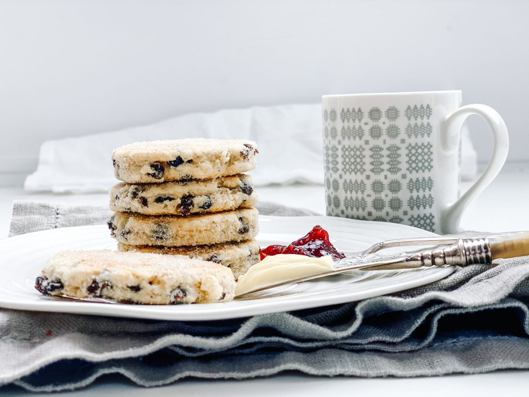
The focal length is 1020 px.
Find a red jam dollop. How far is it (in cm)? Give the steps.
Position in the image: (306, 246)
Endpoints: (260, 251), (342, 252)
Size in pixels = sqrt((342 - 260)**2 + (252 - 251)**2) = 82 px
Physical size ~ 4.0 cm
Distance from the camera = focal length * physical size / size in pixels = 1020 * 4.0 / 82 = 49.8 cm
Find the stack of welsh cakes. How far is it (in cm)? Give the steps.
Position in the image: (186, 200)
Endpoints: (116, 177), (256, 218)
Size in pixels = sqrt((256 - 116)**2 + (218 - 177)**2) = 146 px
Physical size ~ 6.8 cm
Distance from the camera = focal length * physical size / size in pixels = 1020 * 6.8 / 146 = 47.5 cm
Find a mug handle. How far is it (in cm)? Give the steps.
Position in the image: (491, 167)
Endpoints: (456, 231), (484, 105)
Size in pixels = sqrt((484 - 456)**2 + (231 - 105)**2) = 129 px
Physical size ~ 7.0 cm
Distance from the camera = focal length * physical size / size in pixels = 1020 * 7.0 / 129 = 55.3 cm
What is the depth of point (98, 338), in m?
0.394
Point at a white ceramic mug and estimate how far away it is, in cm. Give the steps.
Position in the image: (403, 157)
Endpoints: (325, 154), (504, 160)
Size in pixels = sqrt((504 - 325)**2 + (160 - 154)**2) = 179 px
Physical size ~ 9.8 cm
Distance from the camera = focal length * physical size / size in pixels = 1020 * 9.8 / 179 = 55.8 cm
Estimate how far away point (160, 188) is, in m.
0.466
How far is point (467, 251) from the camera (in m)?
0.436
